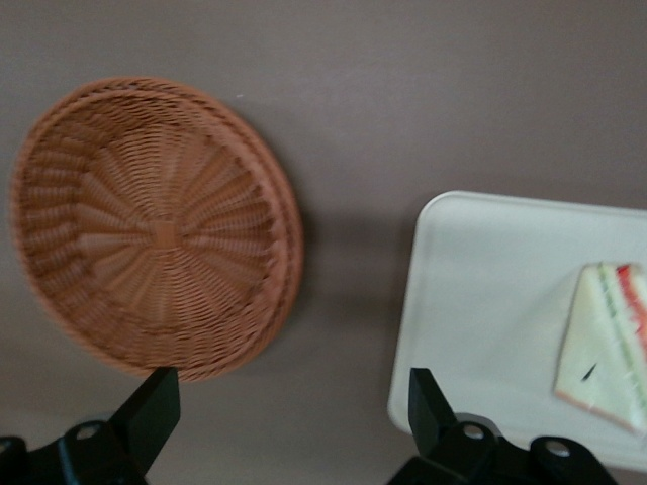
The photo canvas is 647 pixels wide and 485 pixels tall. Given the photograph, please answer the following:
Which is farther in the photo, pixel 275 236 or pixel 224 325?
pixel 224 325

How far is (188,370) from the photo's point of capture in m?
0.400

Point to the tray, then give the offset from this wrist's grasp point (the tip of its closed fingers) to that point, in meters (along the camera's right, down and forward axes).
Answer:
(476,302), offset (0.165, 0.003, 0.233)

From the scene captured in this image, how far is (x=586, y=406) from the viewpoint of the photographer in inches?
16.03

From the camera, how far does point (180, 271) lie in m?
0.414

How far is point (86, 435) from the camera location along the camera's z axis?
0.102 metres

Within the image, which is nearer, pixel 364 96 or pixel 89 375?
pixel 364 96

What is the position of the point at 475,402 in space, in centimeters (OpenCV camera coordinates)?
(16.1, 16.7, 42.2)

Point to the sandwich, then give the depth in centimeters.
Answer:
(607, 338), 38.9 centimeters

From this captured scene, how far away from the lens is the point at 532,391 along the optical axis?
0.411 m

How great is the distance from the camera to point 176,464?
0.492 m

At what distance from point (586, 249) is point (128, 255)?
463 millimetres

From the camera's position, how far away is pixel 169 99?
0.328 meters

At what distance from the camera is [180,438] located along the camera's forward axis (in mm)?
482

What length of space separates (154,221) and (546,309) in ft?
1.339

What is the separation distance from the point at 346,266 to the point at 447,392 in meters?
0.178

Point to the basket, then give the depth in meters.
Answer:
(152, 226), 0.407 meters

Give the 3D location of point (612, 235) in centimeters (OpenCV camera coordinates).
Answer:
(26.9, -1.1, 36.6)

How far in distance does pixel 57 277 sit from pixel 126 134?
0.553 feet

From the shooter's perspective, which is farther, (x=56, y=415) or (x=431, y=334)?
(x=56, y=415)
